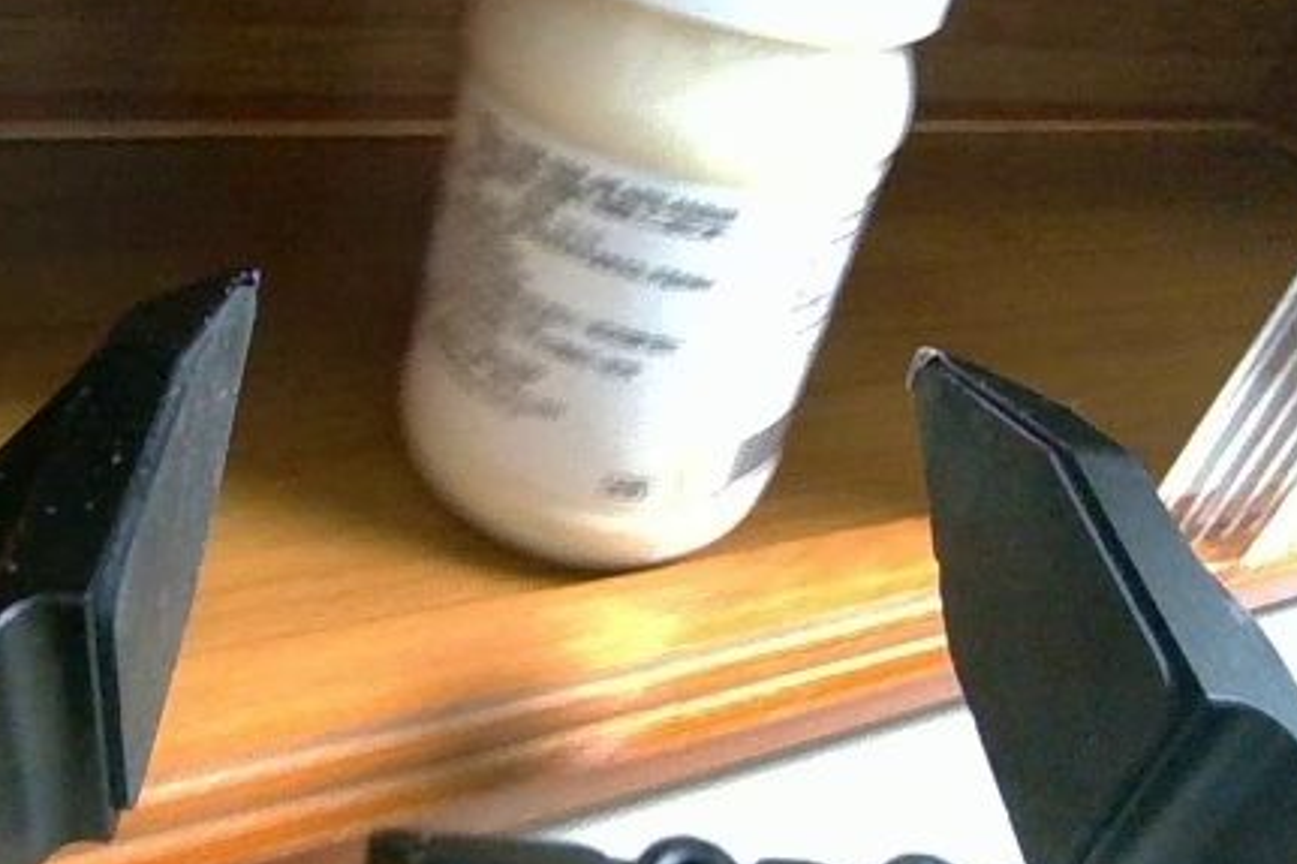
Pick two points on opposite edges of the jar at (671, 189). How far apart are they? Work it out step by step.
Actual size ≈ 5.2 cm
Edge pixels: (457, 136), (860, 237)
Apparent size = √((860 − 457)² + (237 − 136)²) = 415 px
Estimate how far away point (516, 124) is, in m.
0.14
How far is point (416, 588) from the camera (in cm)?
15.4
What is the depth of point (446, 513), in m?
0.17
